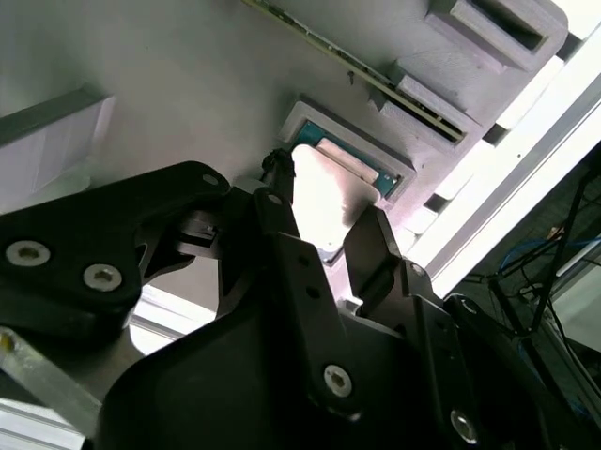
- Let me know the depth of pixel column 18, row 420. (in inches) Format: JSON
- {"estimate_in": 12.1}
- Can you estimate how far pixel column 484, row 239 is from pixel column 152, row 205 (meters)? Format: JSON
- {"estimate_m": 0.163}
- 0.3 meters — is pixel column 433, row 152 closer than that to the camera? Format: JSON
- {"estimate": true}
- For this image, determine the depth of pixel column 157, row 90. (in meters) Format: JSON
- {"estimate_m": 0.154}
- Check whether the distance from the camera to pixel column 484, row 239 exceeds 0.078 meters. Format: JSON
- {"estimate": true}
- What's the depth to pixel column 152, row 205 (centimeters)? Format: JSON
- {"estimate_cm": 9.3}
